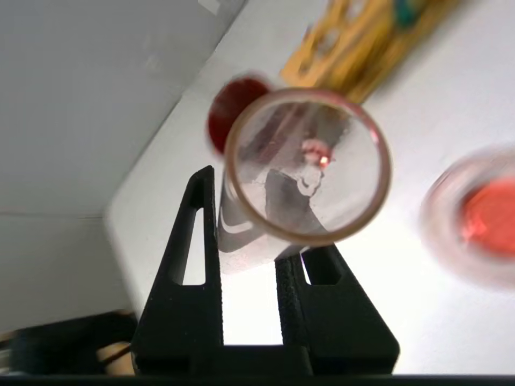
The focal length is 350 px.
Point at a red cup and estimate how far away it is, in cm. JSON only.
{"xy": [228, 109], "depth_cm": 33.8}
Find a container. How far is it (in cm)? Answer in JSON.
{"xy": [499, 214], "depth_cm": 25.4}
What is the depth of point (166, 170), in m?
0.522
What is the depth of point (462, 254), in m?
0.268
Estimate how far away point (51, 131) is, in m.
0.466
